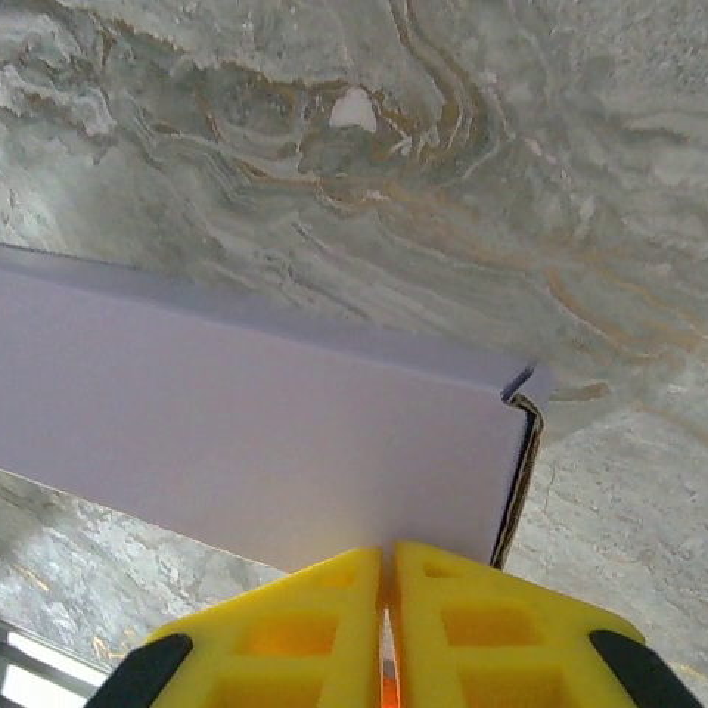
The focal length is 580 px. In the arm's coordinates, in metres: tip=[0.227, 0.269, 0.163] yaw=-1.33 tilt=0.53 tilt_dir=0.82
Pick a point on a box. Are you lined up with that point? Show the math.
Box: pixel (283, 435)
Going straight down, the gripper lands at: (500, 438)
Offset right in the picture ≈ -0.019 m
Offset up in the picture ≈ 0.021 m
Picture right, in the arm's axes = (cos(yaw), sin(yaw)) = (cos(-1.33), sin(-1.33)) = (0.238, -0.971)
Picture up, in the arm's axes = (-sin(yaw), cos(yaw)) = (0.971, 0.238)
Move = offset right * picture right + offset up * picture up = -0.019 * (0.238, -0.971) + 0.021 * (0.971, 0.238) = (0.016, 0.023) m
Target = tip + move = (0.227, 0.269) + (0.016, 0.023) = (0.243, 0.292) m
Distance to move = sqrt(0.016^2 + 0.023^2) = 0.028 m
Lined up (within 0.02 m)? 0.028 >= 0.02, so no
